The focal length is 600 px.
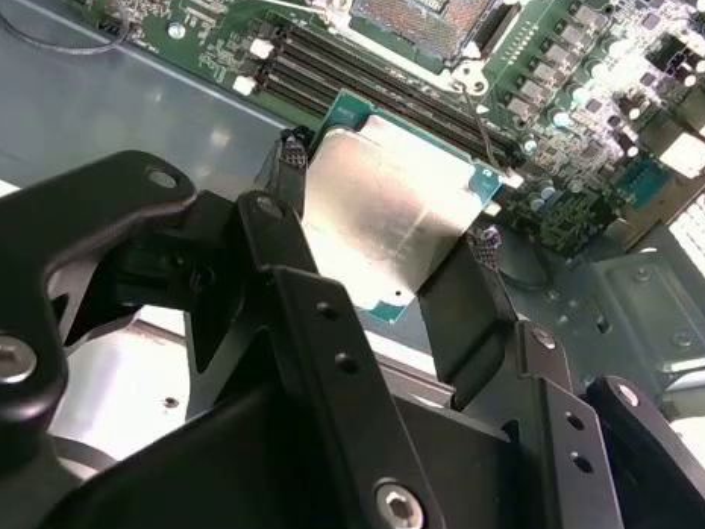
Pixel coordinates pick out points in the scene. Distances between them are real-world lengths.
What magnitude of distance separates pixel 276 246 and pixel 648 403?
77 mm

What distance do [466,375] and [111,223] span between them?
0.081 metres

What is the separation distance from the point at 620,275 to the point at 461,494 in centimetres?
25.4

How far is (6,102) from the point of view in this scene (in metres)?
0.215

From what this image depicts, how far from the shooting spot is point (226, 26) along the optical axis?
0.287 m

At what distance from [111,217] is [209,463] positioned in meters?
0.044

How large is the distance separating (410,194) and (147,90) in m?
0.175

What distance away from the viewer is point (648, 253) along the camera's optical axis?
1.014 ft

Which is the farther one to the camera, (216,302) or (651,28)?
(651,28)

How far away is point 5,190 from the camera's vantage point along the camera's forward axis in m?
0.172

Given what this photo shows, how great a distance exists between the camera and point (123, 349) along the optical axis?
426 mm

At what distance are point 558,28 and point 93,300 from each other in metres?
0.261

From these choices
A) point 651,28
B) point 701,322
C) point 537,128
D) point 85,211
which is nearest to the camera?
point 85,211

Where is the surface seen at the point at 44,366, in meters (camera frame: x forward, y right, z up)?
(0.065, -0.034, -0.011)

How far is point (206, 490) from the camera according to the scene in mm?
65

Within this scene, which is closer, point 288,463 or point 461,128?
point 288,463

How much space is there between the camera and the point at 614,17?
28.4cm

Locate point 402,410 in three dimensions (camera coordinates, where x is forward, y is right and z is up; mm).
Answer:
(89, 7, -21)

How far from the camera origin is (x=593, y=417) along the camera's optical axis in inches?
3.92

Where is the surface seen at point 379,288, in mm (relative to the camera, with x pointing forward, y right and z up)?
(164, 7, -6)

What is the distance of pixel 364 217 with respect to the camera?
0.152 metres

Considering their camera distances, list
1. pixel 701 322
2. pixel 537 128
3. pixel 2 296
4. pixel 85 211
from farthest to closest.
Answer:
pixel 537 128
pixel 701 322
pixel 85 211
pixel 2 296

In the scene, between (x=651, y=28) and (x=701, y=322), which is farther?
(x=651, y=28)
